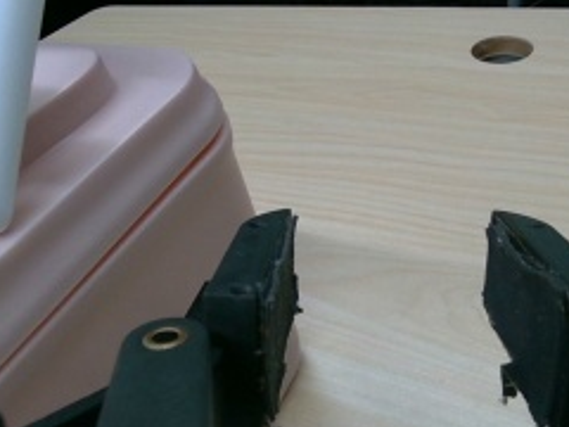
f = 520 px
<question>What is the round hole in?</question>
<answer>The wooden tabletop</answer>
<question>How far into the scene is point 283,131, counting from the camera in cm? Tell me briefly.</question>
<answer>About 38.9 centimetres.</answer>
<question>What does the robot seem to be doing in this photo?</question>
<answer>Reaching over the table, gripper open and empty</answer>
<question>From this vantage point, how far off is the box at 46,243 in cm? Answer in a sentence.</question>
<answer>I'd estimate 11.5 centimetres.</answer>
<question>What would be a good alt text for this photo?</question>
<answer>An open black gripper beside a pale pink container on a light wood table.</answer>
